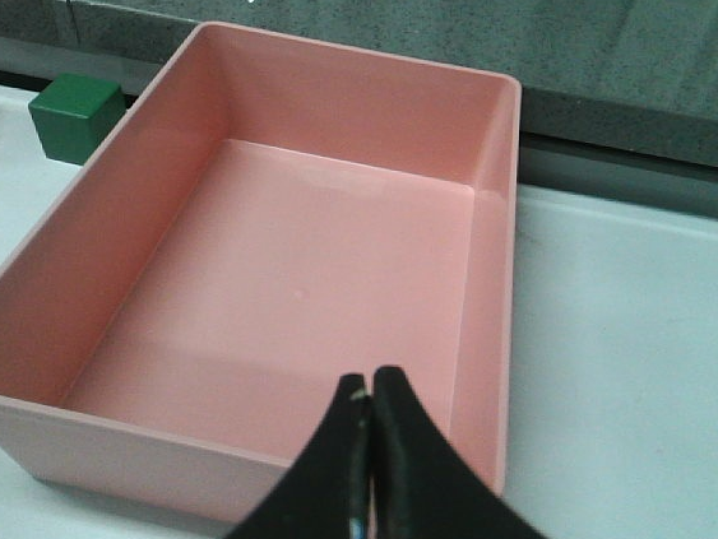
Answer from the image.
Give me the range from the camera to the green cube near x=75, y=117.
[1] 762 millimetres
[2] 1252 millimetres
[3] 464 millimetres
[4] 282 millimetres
[3] 464 millimetres
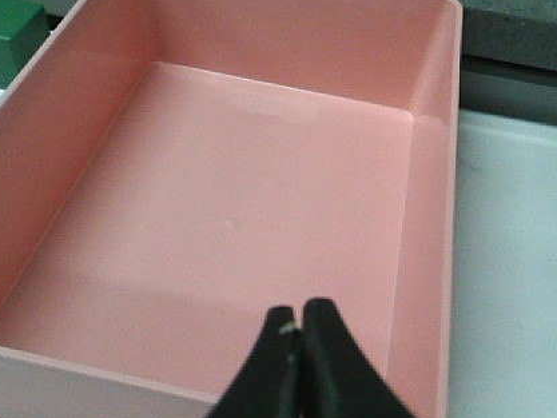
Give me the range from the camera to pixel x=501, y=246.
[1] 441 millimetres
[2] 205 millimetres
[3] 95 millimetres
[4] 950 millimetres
[1] 441 millimetres
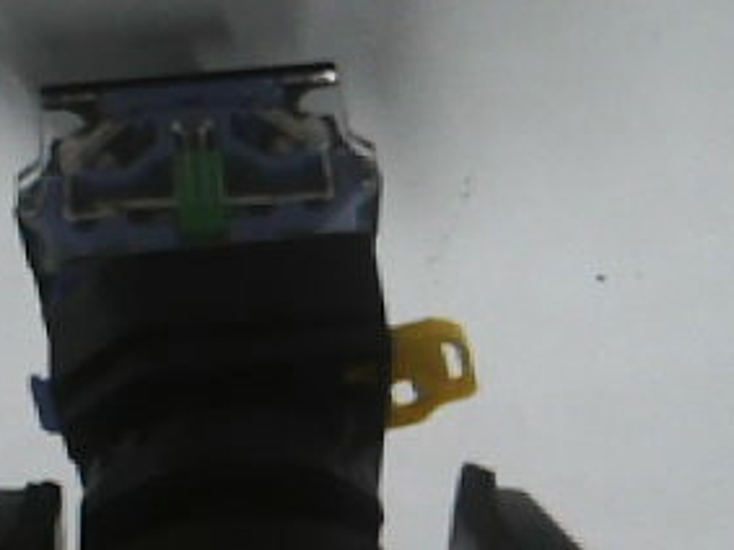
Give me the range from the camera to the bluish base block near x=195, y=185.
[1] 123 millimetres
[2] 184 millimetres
[1] 123 millimetres
